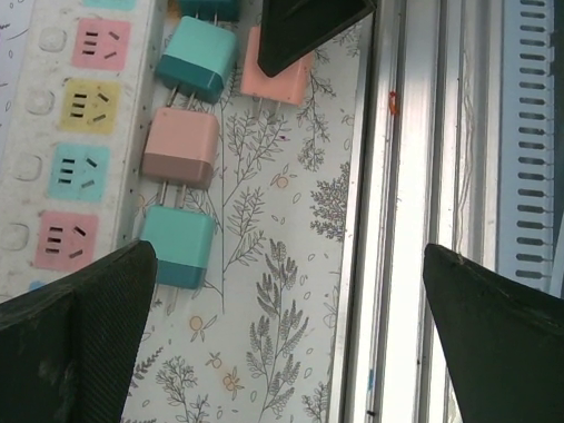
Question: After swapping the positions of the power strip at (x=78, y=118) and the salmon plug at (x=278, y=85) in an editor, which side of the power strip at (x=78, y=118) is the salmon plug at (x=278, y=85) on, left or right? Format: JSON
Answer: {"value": "left"}

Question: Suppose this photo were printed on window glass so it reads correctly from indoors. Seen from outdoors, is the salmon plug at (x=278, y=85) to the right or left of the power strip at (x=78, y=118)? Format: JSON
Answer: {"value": "left"}

